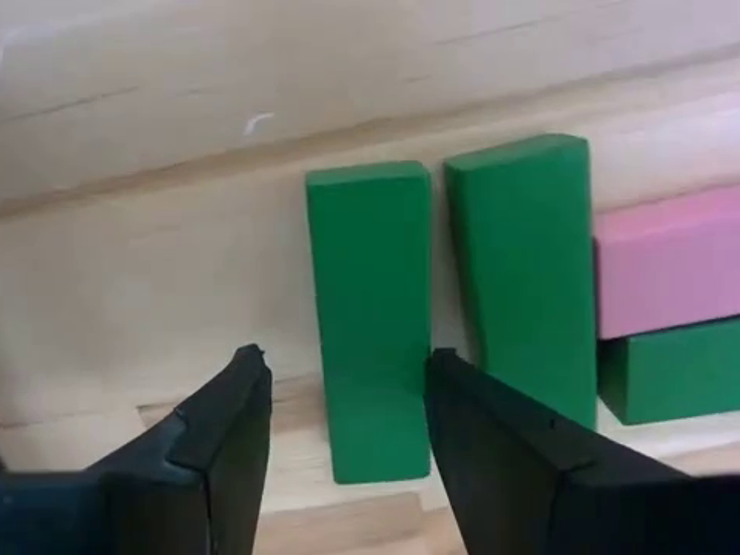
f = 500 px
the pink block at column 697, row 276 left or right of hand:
Right.
